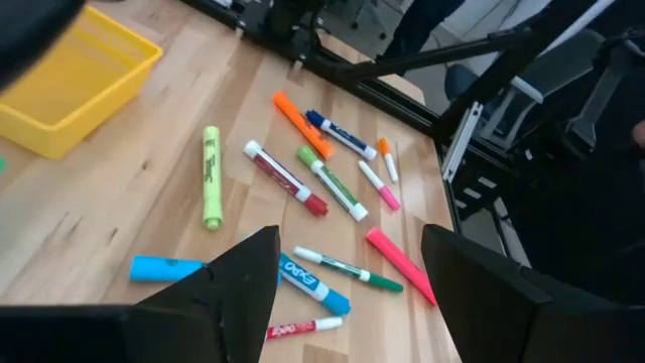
Question: Could you tell me how far to the left or right the yellow-green highlighter @ (214,216) is from the fingers?
Answer: The left-right offset of the yellow-green highlighter @ (214,216) with respect to the end effector is 113 millimeters left.

Question: How far forward along the tool axis does the yellow-green highlighter @ (214,216) sit relative to the gripper's fingertips?
Answer: Measured along the approach axis, the fingertips are short of the yellow-green highlighter @ (214,216) by 175 millimeters.

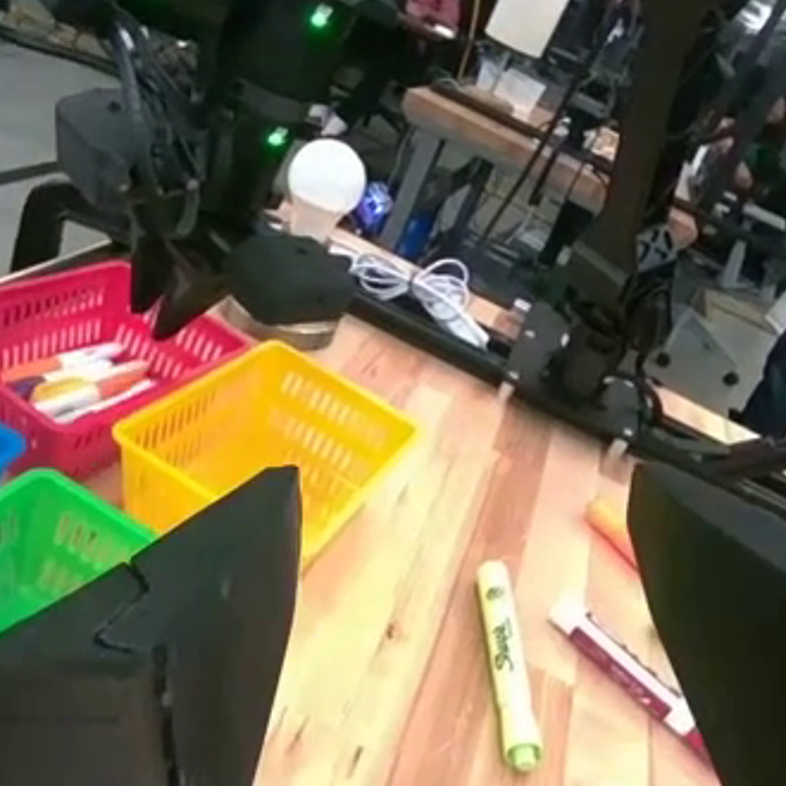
Question: Could you tell me how far to the left or right the pink highlighter @ (575,622) is from the fingers?
Answer: The left-right offset of the pink highlighter @ (575,622) with respect to the end effector is 87 millimeters right.

Question: How far forward along the tool axis does the pink highlighter @ (575,622) sit relative to the gripper's fingertips?
Answer: Measured along the approach axis, the fingertips are short of the pink highlighter @ (575,622) by 267 millimeters.

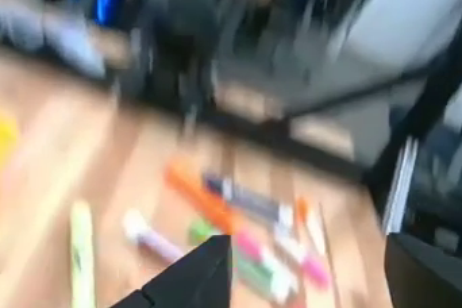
Question: How far forward along the tool axis does the pink marker @ (299,251) sit relative to the gripper's fingertips?
Answer: Measured along the approach axis, the fingertips are short of the pink marker @ (299,251) by 352 millimeters.

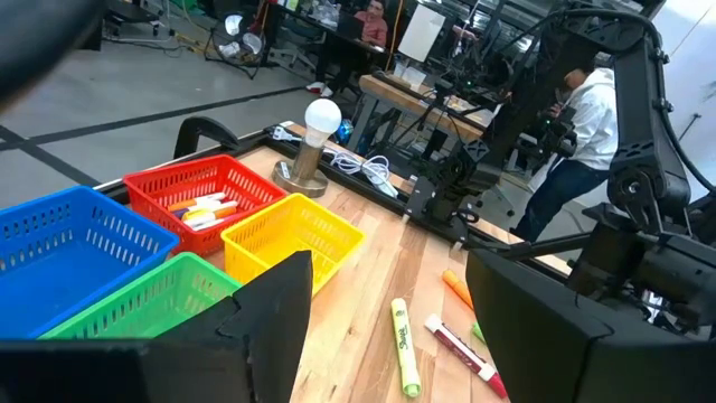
Question: How far forward along the tool axis does the green marker @ (401,325) sit relative to the gripper's fingertips?
Answer: Measured along the approach axis, the fingertips are short of the green marker @ (401,325) by 246 millimeters.

